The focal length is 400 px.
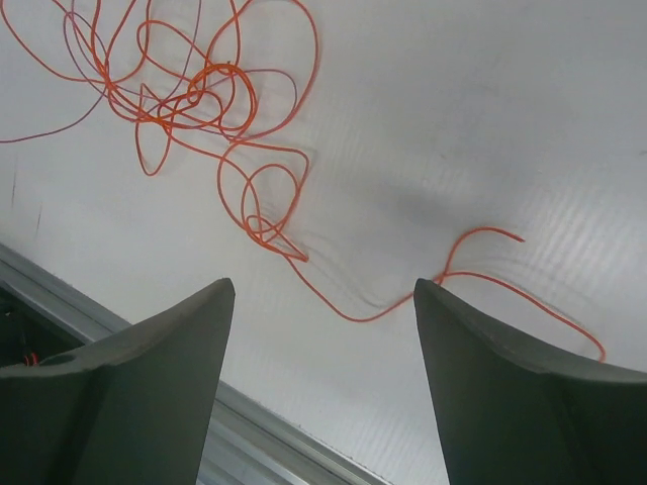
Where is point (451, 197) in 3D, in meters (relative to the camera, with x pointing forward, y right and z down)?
(0.248, 0.078, -0.028)

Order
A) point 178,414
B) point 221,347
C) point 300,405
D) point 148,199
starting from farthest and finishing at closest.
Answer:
point 148,199
point 300,405
point 221,347
point 178,414

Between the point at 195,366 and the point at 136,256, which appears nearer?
the point at 195,366

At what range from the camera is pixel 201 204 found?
1.025 feet

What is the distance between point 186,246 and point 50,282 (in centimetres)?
17.9

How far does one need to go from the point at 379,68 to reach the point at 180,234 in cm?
19.9

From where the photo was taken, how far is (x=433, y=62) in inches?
9.62

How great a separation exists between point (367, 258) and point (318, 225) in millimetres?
41

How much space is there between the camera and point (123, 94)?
0.324 metres

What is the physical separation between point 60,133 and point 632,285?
17.77 inches

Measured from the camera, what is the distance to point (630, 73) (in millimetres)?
213

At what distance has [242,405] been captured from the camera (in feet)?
1.064

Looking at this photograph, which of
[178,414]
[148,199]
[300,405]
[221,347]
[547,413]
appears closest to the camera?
[547,413]

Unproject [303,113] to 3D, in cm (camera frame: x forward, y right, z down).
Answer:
(27.5, -1.6, -8.9)

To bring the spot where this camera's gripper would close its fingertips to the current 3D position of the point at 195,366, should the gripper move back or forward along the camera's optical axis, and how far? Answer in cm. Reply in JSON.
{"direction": "back", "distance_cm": 4.0}

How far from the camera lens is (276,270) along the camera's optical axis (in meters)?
0.296

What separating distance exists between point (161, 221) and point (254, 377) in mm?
149

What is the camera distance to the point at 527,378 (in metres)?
0.068

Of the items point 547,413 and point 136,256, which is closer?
point 547,413

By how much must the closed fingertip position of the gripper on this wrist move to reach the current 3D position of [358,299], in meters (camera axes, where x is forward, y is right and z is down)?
(0.127, 0.023, 0.023)

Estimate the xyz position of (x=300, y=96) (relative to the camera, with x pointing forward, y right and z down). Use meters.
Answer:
(0.274, -0.018, -0.101)

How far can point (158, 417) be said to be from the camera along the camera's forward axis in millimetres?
86

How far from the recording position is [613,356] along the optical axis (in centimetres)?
22.6

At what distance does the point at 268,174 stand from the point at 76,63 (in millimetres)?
208

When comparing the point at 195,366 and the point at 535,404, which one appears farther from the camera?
the point at 195,366

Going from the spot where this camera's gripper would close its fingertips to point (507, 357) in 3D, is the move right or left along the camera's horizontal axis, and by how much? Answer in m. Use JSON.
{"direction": "right", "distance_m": 0.038}

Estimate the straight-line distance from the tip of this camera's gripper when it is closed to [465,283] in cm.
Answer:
13.5
